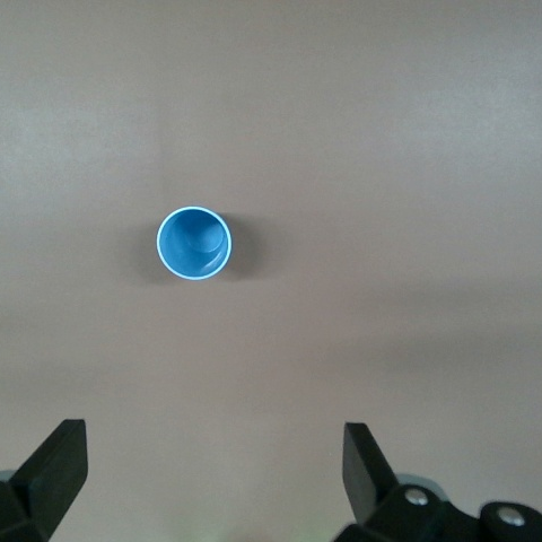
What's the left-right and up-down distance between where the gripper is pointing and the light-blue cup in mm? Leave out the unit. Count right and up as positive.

(-55, 60)

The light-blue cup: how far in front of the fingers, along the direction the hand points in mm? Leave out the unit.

406

